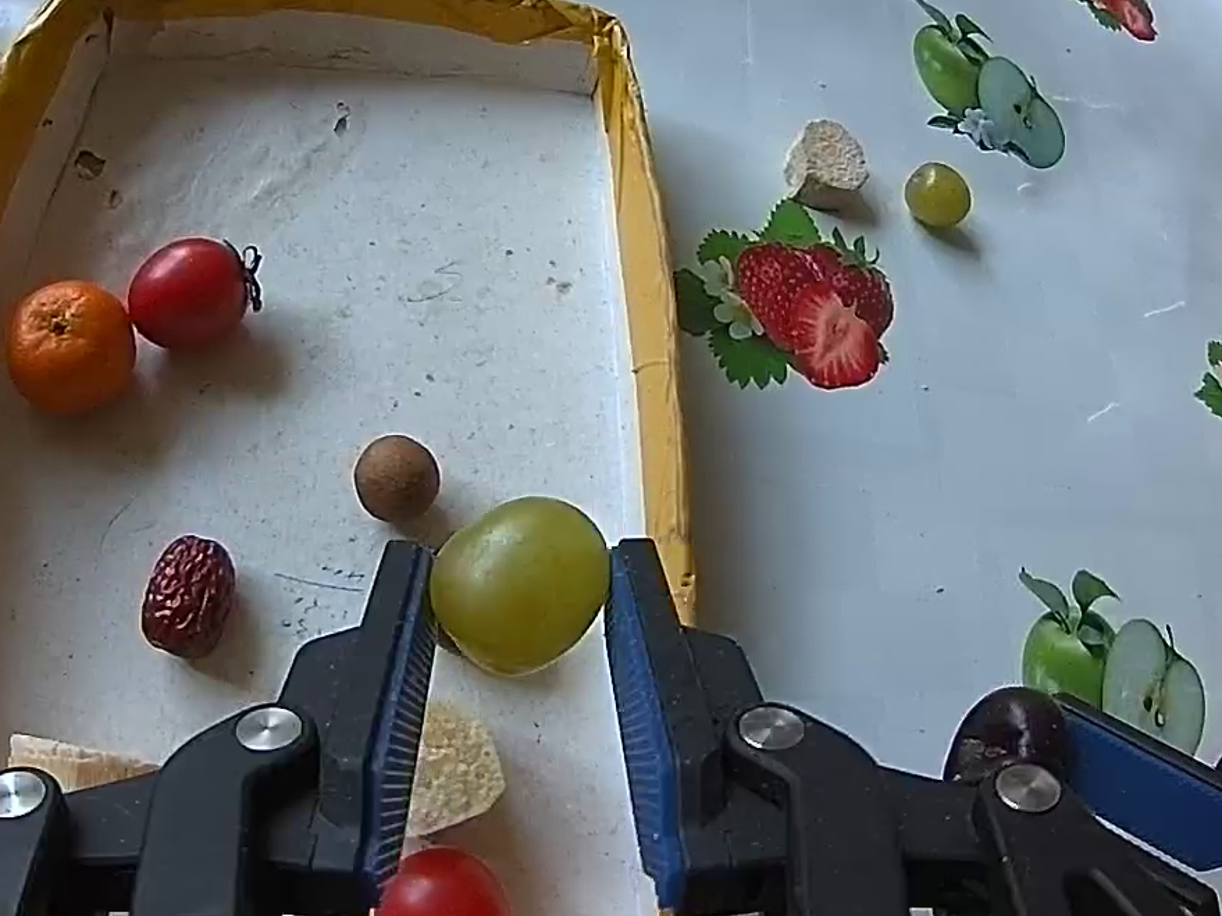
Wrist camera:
the green grape at (516, 584) width = 2.5 cm
which farther the yellow-rimmed tray at (431, 157) or the green grape at (516, 584) = The yellow-rimmed tray
the green grape at (516, 584) to the yellow-rimmed tray at (431, 157) dist = 18.9 cm
